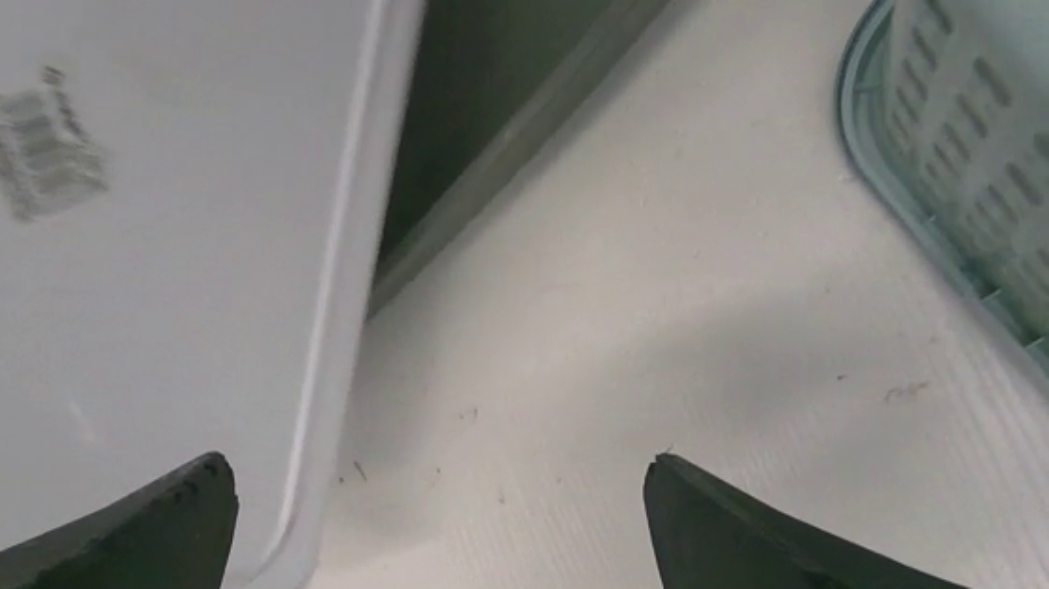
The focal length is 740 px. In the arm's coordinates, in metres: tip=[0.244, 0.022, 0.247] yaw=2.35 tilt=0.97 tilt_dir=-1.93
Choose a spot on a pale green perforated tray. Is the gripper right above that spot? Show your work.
Pale green perforated tray: pixel (974, 129)
Going straight down, the gripper lands at: (700, 400)
Error right in the picture: about 0.095 m
Error up in the picture: about 0.082 m
Picture right, in the arm's axes = (cos(yaw), sin(yaw)) = (cos(2.35), sin(2.35)) = (-0.703, 0.711)
Picture up, in the arm's axes = (-sin(yaw), cos(yaw)) = (-0.711, -0.703)
Move = error right * picture right + error up * picture up = 0.095 * (-0.703, 0.711) + 0.082 * (-0.711, -0.703) = (-0.125, 0.010) m
Target = tip + move = (0.244, 0.022) + (-0.125, 0.010) = (0.119, 0.032) m
Distance to move = sqrt((-0.125)^2 + 0.010^2) = 0.125 m
Lined up (within 0.02 m)? 0.125 >= 0.02, so no
